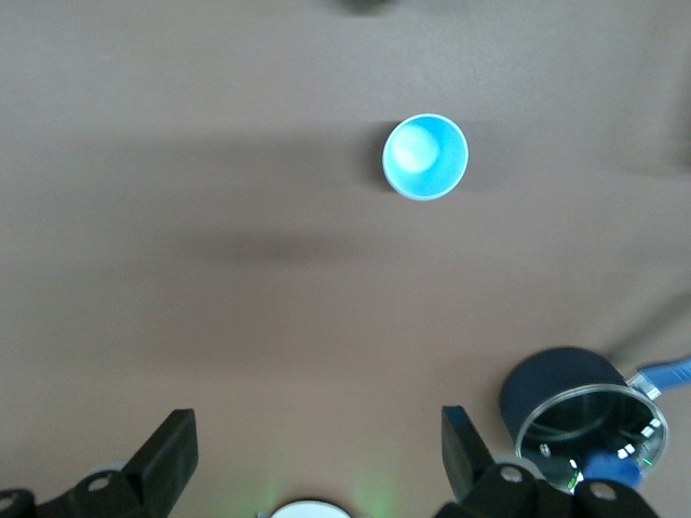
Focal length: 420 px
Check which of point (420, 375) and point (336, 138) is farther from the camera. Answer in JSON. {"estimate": "point (420, 375)"}
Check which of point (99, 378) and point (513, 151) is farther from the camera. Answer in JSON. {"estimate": "point (99, 378)"}
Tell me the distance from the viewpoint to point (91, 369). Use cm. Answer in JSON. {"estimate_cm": 57.3}
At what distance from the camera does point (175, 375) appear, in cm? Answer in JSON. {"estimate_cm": 57.2}
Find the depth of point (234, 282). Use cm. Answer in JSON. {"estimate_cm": 51.6}
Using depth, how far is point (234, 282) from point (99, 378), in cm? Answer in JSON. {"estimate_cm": 25.6}
